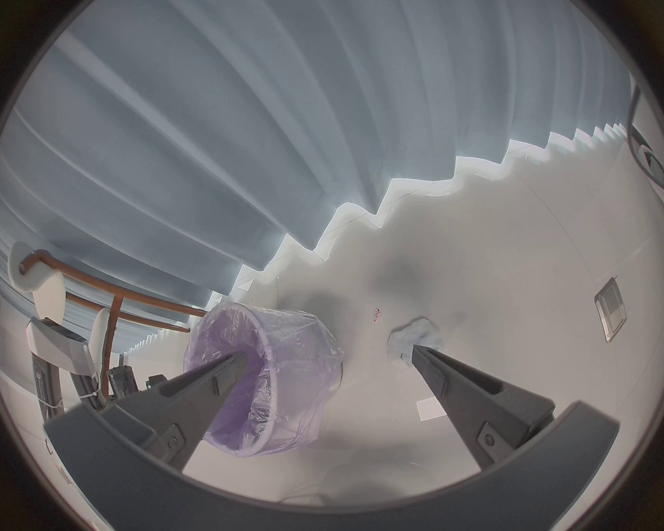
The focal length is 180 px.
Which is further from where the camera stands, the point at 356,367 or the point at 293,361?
the point at 356,367

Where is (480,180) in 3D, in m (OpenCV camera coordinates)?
(0.399, -0.230, 0.364)

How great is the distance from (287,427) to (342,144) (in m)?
0.444

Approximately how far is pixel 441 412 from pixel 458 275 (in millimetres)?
278

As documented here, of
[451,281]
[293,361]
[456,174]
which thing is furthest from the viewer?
[456,174]

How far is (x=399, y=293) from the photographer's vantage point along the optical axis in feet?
1.262

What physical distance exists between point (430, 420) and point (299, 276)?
0.488 meters

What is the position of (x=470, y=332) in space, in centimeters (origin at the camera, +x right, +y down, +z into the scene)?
(26.2, 12.4, 27.4)

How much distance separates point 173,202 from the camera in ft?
1.011

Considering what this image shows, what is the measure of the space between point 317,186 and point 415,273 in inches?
12.68

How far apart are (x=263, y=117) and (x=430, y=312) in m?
0.507

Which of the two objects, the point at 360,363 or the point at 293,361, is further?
the point at 360,363

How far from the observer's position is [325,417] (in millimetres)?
341

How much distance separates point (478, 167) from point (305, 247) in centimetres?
55.6

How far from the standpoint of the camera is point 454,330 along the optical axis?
29.5 centimetres

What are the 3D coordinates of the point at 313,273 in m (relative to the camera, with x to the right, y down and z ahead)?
(-0.052, 0.020, 0.521)

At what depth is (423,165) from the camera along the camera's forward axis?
0.381 meters

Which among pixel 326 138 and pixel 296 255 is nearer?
pixel 326 138

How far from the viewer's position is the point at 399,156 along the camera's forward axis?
0.391 m

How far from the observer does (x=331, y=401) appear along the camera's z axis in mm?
355

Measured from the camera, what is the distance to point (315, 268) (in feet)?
1.721

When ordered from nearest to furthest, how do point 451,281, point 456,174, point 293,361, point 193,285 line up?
point 293,361, point 451,281, point 456,174, point 193,285

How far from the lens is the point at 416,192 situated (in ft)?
1.515
